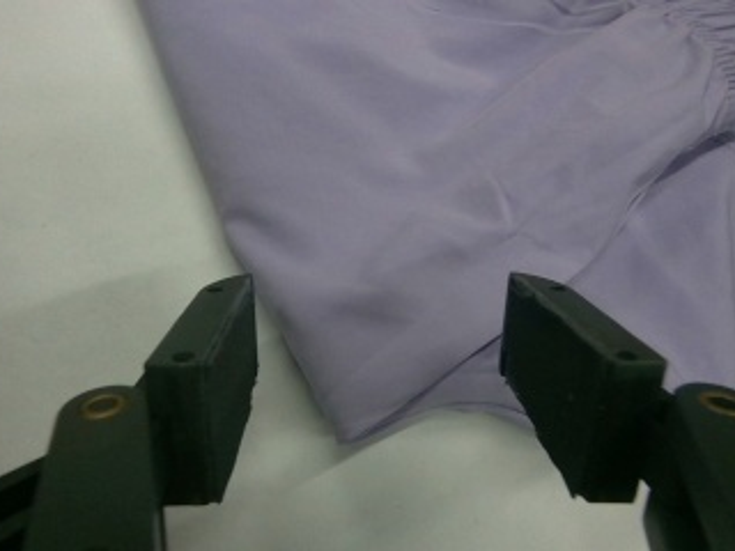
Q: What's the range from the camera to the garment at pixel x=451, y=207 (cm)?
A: 13 cm
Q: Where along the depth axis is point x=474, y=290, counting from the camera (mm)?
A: 112 mm
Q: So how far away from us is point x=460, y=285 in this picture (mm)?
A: 111 mm
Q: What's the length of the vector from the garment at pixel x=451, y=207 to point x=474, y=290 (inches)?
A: 1 in
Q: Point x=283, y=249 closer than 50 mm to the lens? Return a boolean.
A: False
